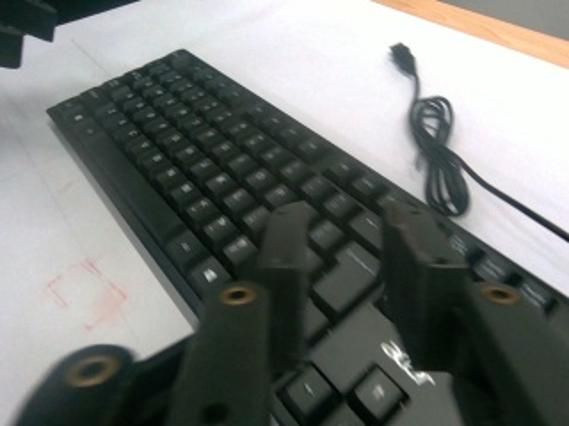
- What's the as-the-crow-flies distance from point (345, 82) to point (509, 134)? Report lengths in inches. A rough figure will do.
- 5 in
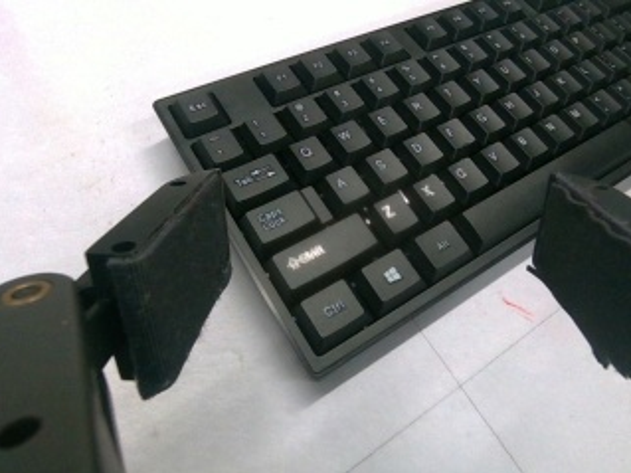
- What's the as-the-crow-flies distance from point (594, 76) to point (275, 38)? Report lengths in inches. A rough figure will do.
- 7 in
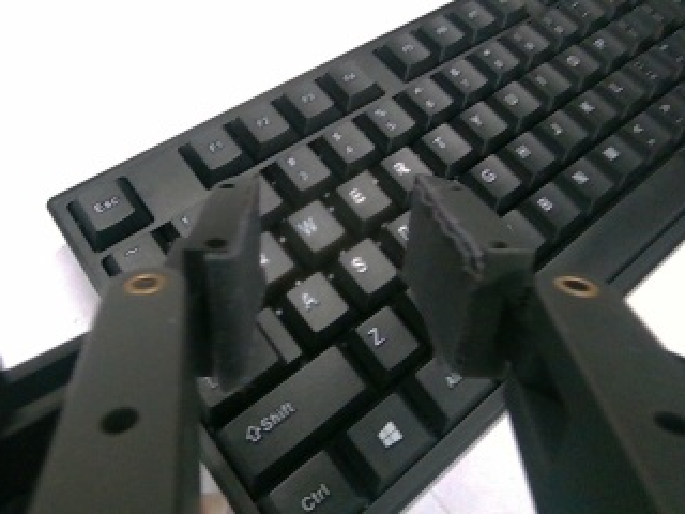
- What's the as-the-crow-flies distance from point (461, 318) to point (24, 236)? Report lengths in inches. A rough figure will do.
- 5 in
